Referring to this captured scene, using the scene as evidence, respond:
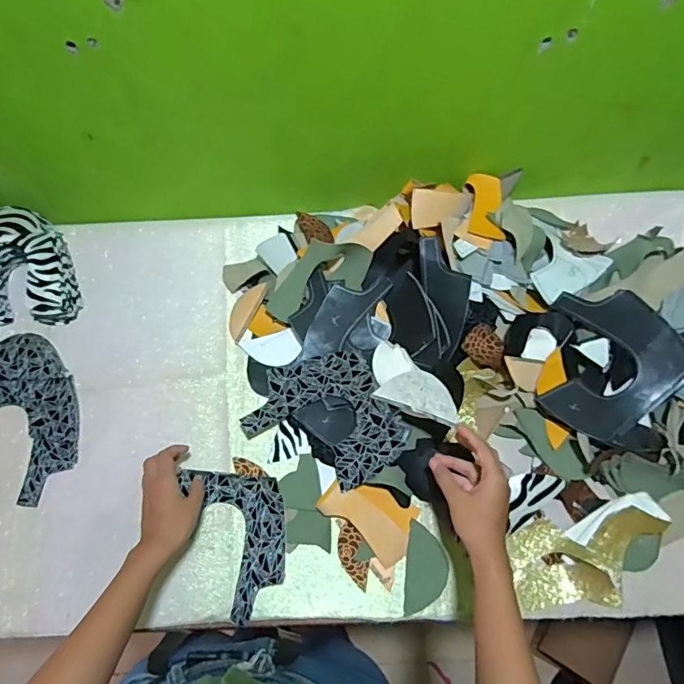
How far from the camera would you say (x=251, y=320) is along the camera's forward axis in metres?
0.732

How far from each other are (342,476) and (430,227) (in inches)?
14.40

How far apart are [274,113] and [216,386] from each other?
0.371 meters

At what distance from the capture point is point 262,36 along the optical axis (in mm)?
559

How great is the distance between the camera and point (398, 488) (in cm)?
64.1

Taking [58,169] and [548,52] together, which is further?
[58,169]

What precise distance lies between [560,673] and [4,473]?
1337 mm

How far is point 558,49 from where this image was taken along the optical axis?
60.1cm

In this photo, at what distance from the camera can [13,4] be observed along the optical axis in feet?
1.580

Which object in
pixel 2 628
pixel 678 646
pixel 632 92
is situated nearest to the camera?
pixel 2 628

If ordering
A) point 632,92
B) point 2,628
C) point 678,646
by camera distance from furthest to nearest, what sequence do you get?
1. point 678,646
2. point 632,92
3. point 2,628

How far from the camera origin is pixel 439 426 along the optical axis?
683mm

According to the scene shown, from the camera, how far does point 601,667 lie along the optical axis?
119.5cm

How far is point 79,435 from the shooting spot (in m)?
0.640

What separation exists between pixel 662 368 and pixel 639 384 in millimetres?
30

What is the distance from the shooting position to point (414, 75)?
1.997 feet

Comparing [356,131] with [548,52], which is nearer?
[548,52]

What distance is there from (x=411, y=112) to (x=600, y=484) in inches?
21.46

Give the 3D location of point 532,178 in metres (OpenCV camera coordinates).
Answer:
(0.278, -0.238, 0.798)

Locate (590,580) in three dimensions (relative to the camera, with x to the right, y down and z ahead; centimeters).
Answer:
(29.9, 29.5, 61.3)

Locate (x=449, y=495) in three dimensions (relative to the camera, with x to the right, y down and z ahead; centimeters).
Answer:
(11.5, 17.2, 54.6)

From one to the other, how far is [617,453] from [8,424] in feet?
2.637

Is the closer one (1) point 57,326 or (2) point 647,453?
(2) point 647,453
